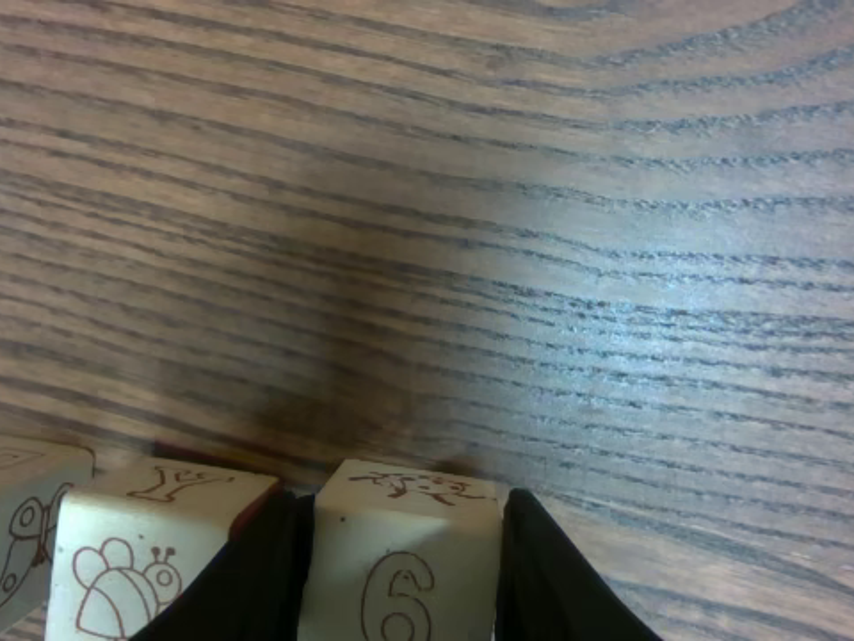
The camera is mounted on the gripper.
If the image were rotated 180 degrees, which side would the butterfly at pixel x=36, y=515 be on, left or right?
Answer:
Right
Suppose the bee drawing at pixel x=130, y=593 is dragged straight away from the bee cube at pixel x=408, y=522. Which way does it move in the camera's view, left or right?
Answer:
Left
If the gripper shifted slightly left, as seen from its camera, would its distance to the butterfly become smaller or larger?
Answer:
Smaller
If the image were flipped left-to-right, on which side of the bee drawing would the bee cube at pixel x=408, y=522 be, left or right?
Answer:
Left
